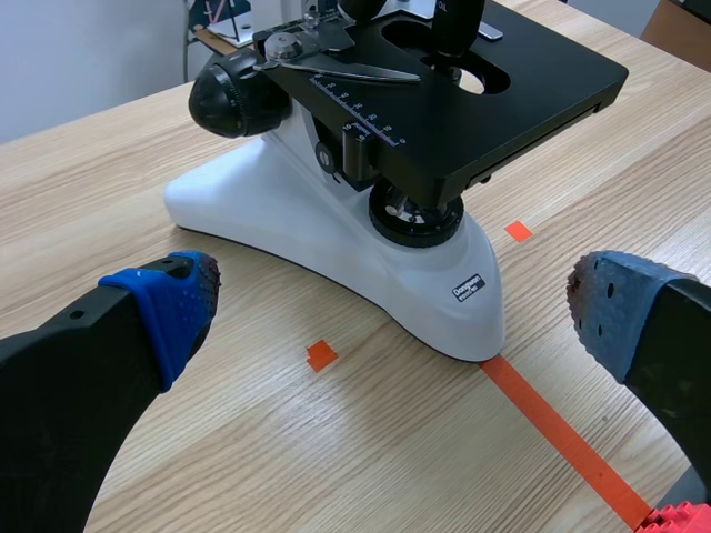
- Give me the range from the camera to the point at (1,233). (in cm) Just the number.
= 38
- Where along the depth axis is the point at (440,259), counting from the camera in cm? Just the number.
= 29
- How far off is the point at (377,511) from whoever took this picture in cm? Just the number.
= 26
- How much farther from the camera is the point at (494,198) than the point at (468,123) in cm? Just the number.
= 24
